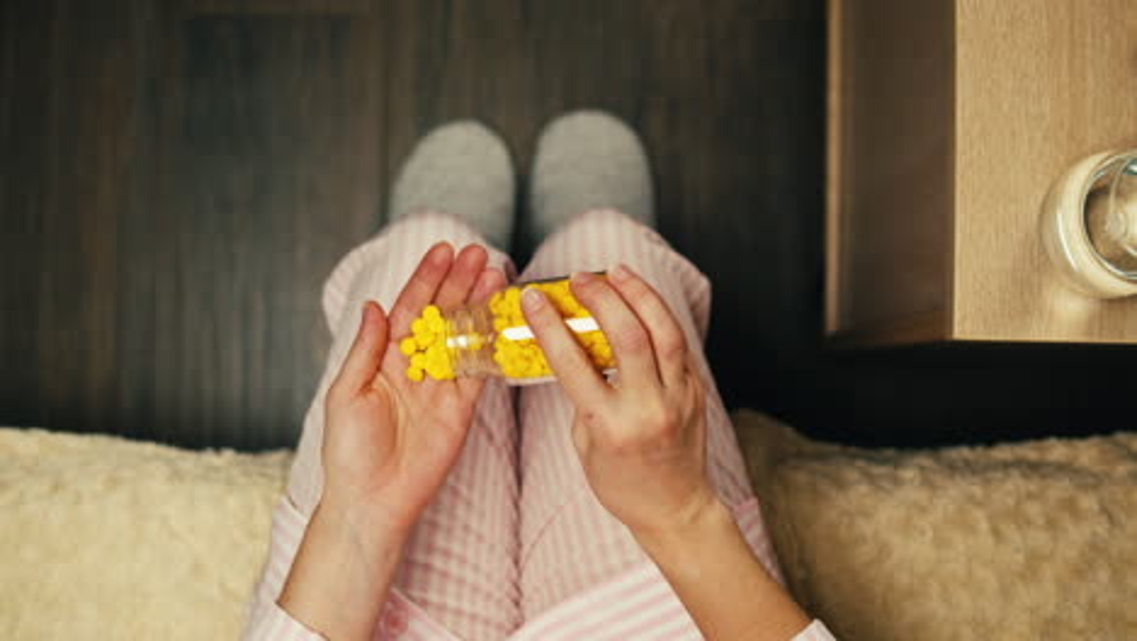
The distance from the camera to the gray slipper seen at (x=460, y=180) comes out to 69.9 centimeters.
The distance from the camera to point (x=623, y=78) comes out to 77.3 centimeters.
The distance from the camera to point (x=642, y=474) comes out to 37.3 centimeters.
The distance from the camera to point (x=640, y=472) comes out to 37.3 centimeters.
The distance from the camera to point (x=261, y=8) comes out to 77.9 centimeters.
Between point (x=640, y=472) and the gray slipper seen at (x=460, y=180), the distance is 39.0 centimeters.
